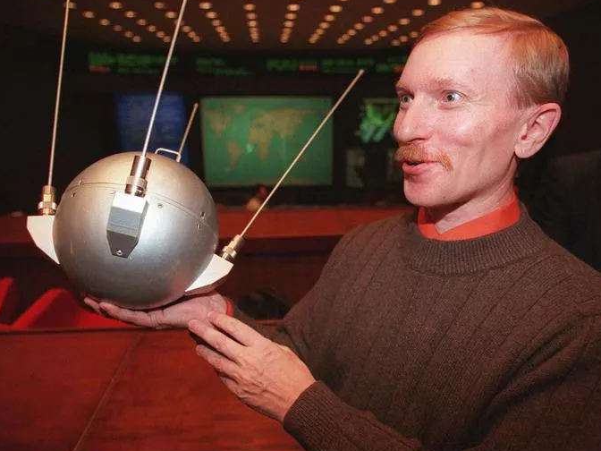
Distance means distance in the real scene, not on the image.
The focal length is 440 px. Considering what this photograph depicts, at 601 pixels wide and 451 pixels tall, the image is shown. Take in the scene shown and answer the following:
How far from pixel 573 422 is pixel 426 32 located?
92 cm

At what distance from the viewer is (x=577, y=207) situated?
188 cm

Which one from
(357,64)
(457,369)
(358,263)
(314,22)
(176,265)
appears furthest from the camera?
(357,64)

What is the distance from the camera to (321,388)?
3.17 feet

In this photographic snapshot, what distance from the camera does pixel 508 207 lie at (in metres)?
1.13

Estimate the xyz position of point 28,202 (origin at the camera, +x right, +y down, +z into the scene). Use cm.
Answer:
(-478, -40, 765)

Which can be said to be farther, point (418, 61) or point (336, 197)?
point (336, 197)

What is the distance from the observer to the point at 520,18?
3.45 feet

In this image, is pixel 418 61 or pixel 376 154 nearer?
pixel 418 61

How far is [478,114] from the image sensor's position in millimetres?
1000

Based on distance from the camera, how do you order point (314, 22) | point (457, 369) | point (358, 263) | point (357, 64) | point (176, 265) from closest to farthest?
point (176, 265), point (457, 369), point (358, 263), point (314, 22), point (357, 64)

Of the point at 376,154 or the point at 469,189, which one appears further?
the point at 376,154

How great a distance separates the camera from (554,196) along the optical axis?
1.99 meters

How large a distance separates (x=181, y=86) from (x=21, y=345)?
8058mm

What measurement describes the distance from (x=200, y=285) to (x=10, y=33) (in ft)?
26.5

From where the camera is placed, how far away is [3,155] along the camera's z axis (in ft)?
23.0

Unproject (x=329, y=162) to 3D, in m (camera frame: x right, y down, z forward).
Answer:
(0.69, -1.48, 10.32)

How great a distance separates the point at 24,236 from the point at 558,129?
7604 mm

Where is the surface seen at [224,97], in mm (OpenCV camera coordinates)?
(-1698, -2881, 9836)

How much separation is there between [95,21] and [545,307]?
7830 mm

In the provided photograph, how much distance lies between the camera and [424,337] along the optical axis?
1047mm

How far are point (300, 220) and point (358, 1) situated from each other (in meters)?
3.74

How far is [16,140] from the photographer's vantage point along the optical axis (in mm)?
7215
